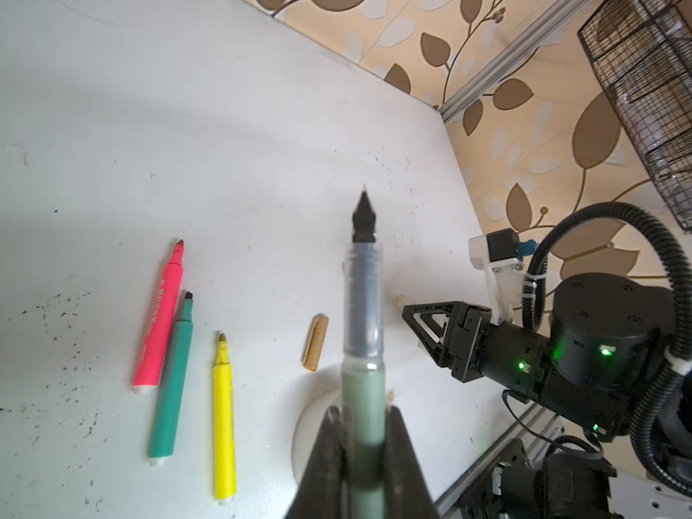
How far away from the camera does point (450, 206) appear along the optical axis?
63.6 centimetres

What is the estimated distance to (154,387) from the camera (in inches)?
9.15

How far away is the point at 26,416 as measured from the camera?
7.75 inches

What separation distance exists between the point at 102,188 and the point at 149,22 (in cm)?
21.5

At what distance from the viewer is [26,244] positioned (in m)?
0.224

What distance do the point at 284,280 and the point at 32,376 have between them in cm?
19.6

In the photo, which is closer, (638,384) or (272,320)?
(638,384)

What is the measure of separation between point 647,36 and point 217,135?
69.1 centimetres

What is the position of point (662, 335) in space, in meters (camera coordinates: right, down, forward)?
(0.185, 0.042, 0.157)

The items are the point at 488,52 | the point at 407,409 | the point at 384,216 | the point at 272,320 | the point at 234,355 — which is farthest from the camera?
the point at 488,52

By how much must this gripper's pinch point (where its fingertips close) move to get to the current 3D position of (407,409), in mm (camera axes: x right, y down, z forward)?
(77, 134, 283)

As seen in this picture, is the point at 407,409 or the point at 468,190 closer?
the point at 407,409

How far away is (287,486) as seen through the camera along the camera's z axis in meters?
0.267

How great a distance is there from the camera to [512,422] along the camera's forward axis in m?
0.506

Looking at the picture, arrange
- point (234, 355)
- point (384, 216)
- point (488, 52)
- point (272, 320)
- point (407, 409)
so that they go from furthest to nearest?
point (488, 52)
point (384, 216)
point (407, 409)
point (272, 320)
point (234, 355)

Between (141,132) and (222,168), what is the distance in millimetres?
76

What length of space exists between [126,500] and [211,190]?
0.252 meters

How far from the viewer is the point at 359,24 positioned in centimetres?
55.6

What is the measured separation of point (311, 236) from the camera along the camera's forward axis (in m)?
0.378

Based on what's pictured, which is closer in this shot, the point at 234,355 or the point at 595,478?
the point at 234,355

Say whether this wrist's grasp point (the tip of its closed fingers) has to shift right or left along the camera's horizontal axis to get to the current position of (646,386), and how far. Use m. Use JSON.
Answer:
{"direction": "right", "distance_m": 0.190}

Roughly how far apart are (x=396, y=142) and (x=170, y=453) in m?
0.565

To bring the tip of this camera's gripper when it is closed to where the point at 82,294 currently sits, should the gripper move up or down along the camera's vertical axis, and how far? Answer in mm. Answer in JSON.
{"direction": "up", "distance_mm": 26}

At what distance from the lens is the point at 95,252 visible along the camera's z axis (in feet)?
0.805

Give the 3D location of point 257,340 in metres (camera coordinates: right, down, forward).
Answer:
(-0.088, 0.076, 0.296)

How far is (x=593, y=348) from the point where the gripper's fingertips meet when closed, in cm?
17.0

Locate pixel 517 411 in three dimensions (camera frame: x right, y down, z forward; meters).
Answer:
(0.324, 0.267, 0.527)
